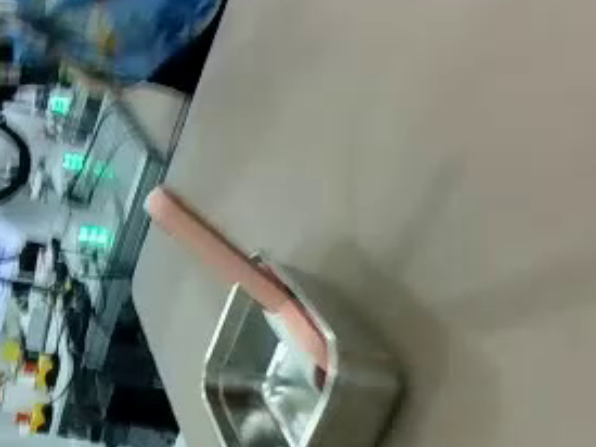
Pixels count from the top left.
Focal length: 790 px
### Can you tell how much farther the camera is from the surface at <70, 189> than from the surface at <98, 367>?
Something like 62.9 cm.

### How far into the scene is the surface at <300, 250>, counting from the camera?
Around 63.4 cm.

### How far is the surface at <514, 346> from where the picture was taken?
38.6 cm from the camera.

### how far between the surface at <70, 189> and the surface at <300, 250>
I'd say 222.3 cm.

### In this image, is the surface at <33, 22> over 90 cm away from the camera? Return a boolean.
True

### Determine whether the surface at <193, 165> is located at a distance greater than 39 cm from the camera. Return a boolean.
True

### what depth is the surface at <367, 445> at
About 45.3 cm from the camera.

